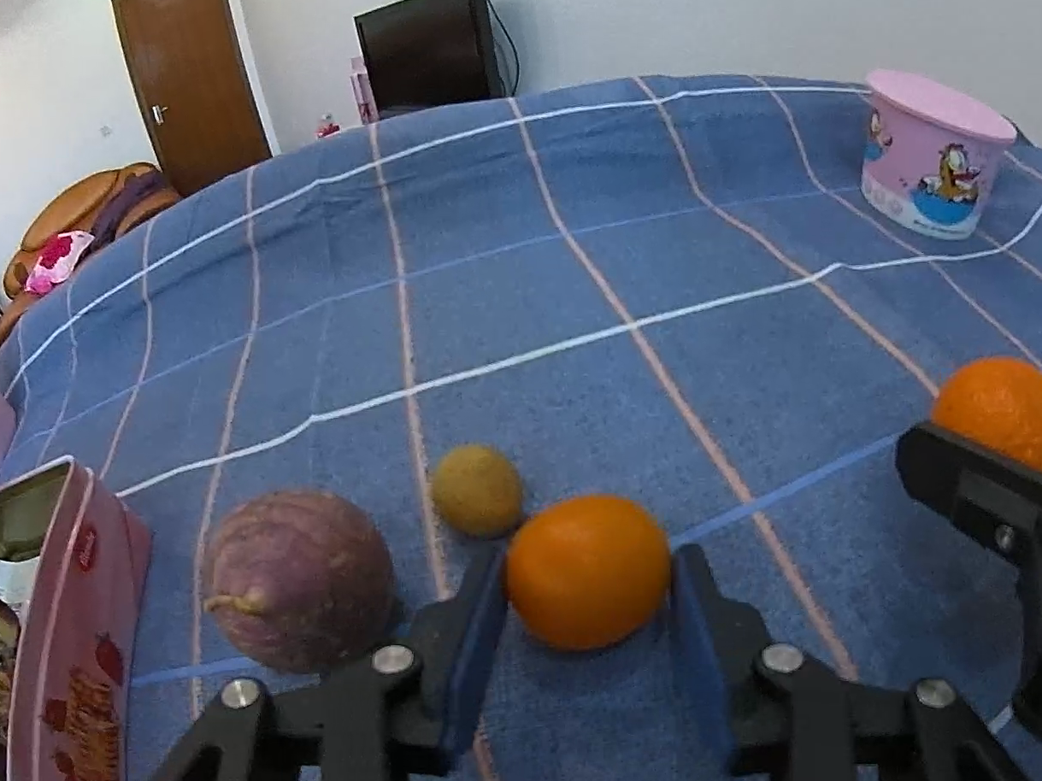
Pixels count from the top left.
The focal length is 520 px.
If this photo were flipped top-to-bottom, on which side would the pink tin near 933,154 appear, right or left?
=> right
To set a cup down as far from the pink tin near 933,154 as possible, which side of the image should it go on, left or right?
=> left
